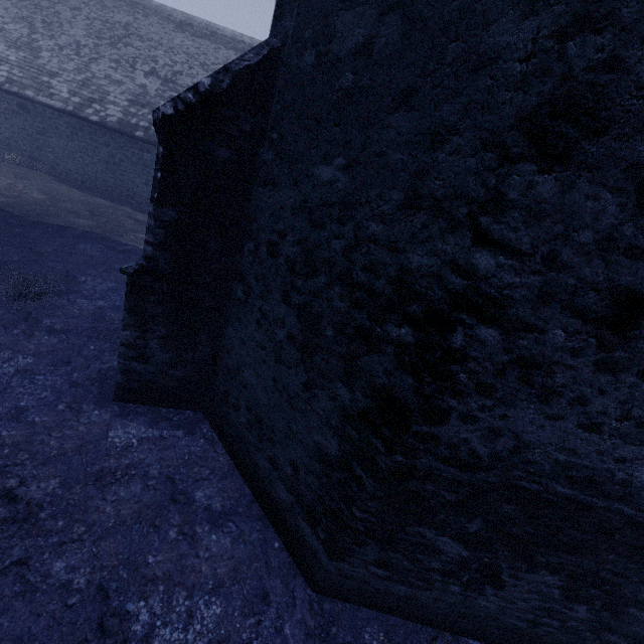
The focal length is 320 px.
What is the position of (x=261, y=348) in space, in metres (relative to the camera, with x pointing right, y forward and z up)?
(-0.75, 3.98, -0.33)

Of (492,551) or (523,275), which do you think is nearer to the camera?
(523,275)

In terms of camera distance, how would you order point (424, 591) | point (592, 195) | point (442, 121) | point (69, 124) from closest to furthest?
point (592, 195) < point (442, 121) < point (424, 591) < point (69, 124)

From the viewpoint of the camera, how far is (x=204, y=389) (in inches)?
203

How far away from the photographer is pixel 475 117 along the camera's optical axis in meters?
2.05

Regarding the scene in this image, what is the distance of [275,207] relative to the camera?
11.7ft

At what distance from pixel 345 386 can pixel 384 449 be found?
0.63m

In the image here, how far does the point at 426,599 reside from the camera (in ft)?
11.3

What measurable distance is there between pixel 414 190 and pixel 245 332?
273cm

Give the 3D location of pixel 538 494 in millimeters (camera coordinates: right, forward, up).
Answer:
(1805, 2680, -1436)

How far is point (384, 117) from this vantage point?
252cm

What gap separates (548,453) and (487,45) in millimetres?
2871

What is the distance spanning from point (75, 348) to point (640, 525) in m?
7.77

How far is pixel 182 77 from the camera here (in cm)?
1570

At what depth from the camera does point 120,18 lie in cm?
1667

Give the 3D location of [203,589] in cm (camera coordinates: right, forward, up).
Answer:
(-122, 332, -276)

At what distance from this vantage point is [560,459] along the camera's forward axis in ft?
8.26

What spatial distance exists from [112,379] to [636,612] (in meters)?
7.21

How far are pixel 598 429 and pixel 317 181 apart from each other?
3.07 metres

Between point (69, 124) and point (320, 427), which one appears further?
point (69, 124)

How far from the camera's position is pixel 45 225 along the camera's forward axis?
985 centimetres

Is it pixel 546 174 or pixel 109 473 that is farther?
pixel 109 473

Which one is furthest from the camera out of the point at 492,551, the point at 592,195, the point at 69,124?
the point at 69,124
